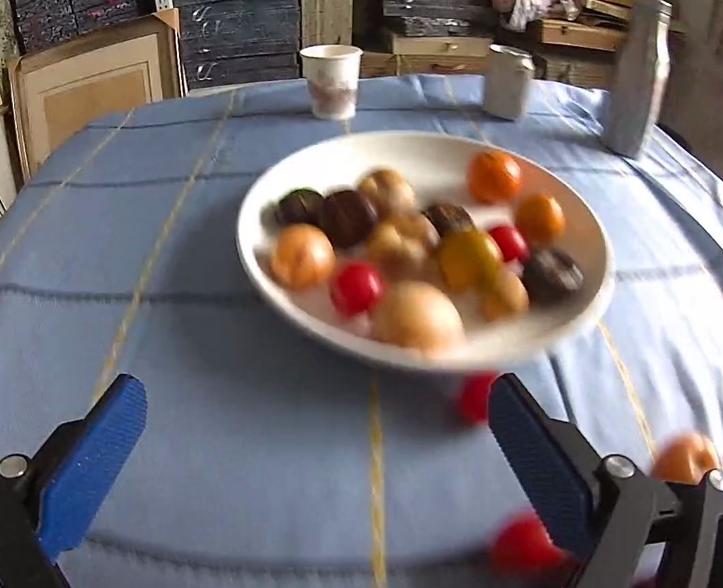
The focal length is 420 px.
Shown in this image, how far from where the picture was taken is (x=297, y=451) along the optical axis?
0.193 m

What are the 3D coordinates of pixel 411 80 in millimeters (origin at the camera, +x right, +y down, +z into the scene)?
(81, -312, 561)

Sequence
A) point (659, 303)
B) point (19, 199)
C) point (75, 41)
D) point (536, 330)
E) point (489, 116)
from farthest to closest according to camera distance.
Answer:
1. point (75, 41)
2. point (489, 116)
3. point (19, 199)
4. point (659, 303)
5. point (536, 330)

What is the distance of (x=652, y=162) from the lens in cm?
43.1

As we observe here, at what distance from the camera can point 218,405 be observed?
20.8 centimetres

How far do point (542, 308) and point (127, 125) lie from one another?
55.2 cm

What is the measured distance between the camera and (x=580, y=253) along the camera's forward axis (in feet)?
0.874

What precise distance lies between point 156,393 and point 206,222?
163 mm

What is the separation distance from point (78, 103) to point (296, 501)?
4.515 feet

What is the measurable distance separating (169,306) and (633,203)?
433 millimetres

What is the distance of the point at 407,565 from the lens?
0.505 feet

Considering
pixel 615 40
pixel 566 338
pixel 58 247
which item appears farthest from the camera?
pixel 615 40

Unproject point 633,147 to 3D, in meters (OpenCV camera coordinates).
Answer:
(0.353, -0.175, 0.428)

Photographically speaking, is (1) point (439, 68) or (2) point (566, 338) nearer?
(2) point (566, 338)

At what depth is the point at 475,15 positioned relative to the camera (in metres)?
1.110

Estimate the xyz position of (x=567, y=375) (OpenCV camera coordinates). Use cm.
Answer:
(12.2, 4.9, 22.3)

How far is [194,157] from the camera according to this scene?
410mm

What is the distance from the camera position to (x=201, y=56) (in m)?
1.114

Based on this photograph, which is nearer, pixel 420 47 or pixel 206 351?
pixel 206 351

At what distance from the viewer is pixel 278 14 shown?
42.03 inches

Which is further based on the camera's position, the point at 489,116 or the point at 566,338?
the point at 489,116

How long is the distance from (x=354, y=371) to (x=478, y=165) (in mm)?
194

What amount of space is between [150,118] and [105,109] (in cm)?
79.9
